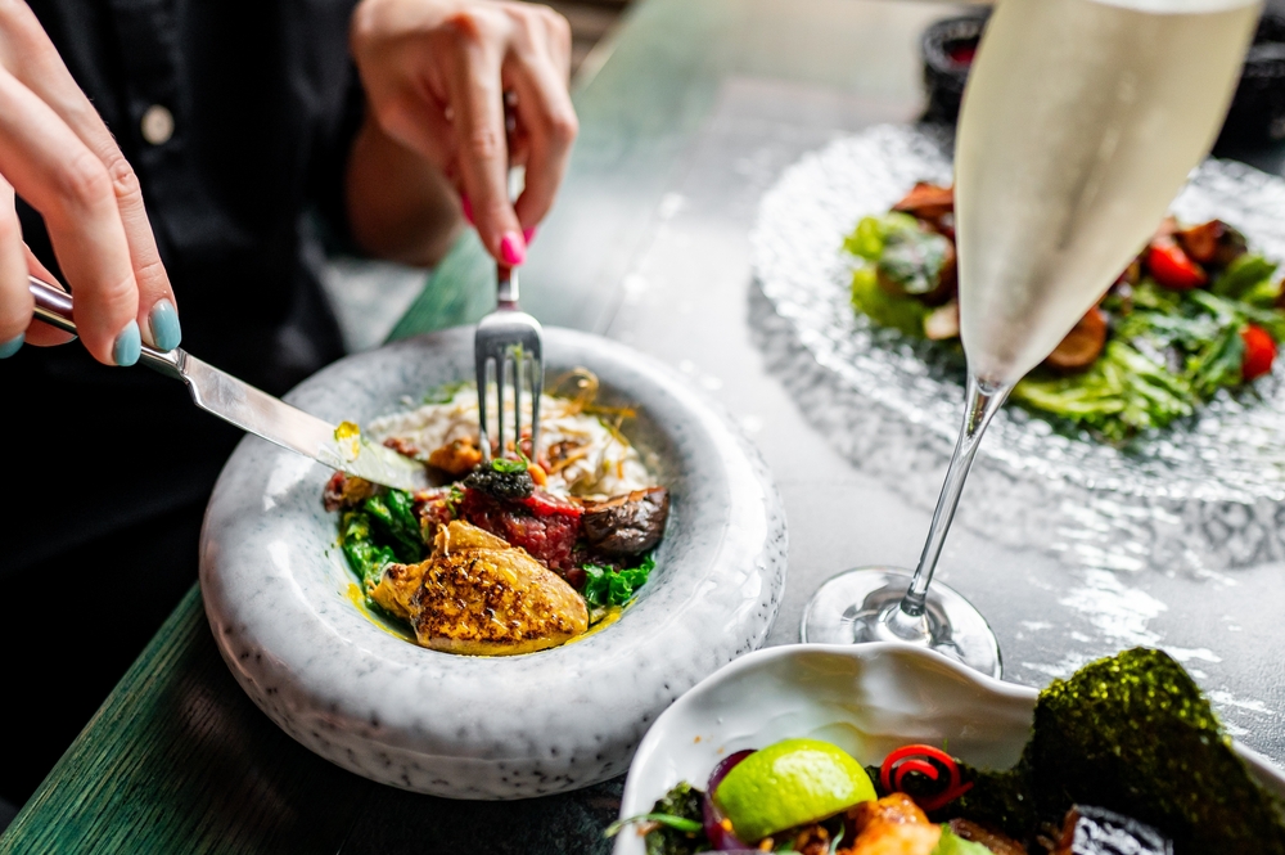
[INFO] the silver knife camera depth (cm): 51
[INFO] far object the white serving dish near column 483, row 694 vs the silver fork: silver fork
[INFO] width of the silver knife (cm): 2
